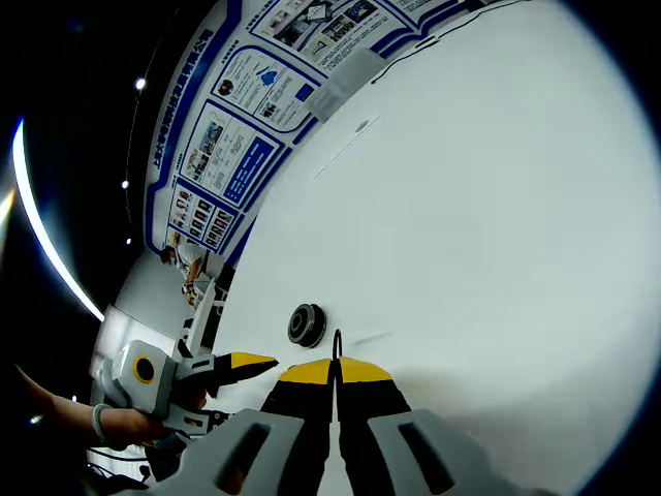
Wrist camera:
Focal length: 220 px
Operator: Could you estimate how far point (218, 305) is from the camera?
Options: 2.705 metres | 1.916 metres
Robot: 1.916 metres
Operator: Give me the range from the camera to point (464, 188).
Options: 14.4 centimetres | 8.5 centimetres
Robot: 14.4 centimetres
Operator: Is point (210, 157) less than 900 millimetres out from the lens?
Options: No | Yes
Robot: No
